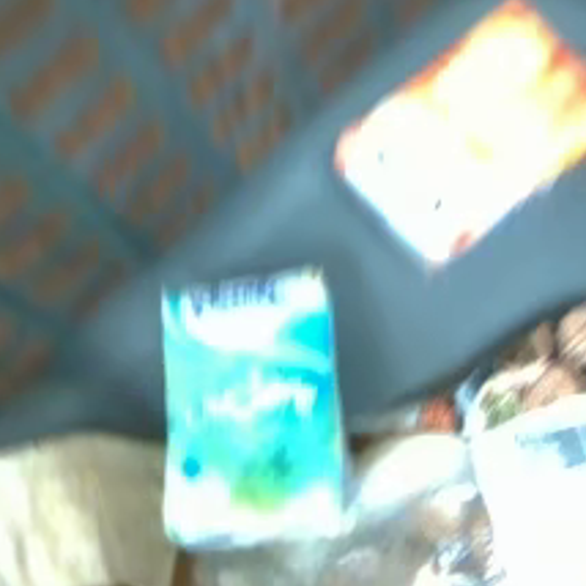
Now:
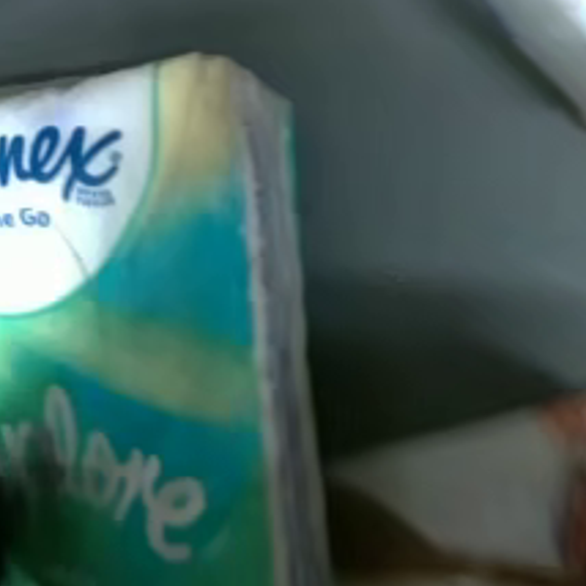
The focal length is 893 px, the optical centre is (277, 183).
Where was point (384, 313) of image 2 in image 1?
[358, 345]
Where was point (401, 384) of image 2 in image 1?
[366, 372]
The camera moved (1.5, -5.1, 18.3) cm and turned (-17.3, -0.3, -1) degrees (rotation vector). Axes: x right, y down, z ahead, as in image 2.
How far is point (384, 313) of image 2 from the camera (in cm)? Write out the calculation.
Same point in image 1: (358, 345)
Lens distortion: small
Corrected for the turn = (358, 345) rotated by (17.3, 0.3, 1) degrees = (362, 75)
Parallax in y = 75 - 313 = -238 px
Pixels from centre = 75 - 183 = -108 px
Depth = (focal length * move down - pixels from centre * move ahead) / parallax = (893 * (-5.1) - (-108) * 18.3) / (-238) = (-4554.3 - (-1976.4)) / (-238) = -2577.9 / (-238) = 10.8 cm
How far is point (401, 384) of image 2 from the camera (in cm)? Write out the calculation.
Same point in image 1: (366, 372)
Lens distortion: small
Corrected for the turn = (366, 372) rotated by (17.3, 0.3, 1) degrees = (368, 101)
Parallax in y = 101 - 384 = -283 px
Pixels from centre = 101 - 183 = -82 px
Depth = (focal length * move down - pixels from centre * move ahead) / parallax = (893 * (-5.1) - (-82) * 18.3) / (-283) = (-4554.3 - (-1500.6)) / (-283) = -3053.7 / (-283) = 10.8 cm
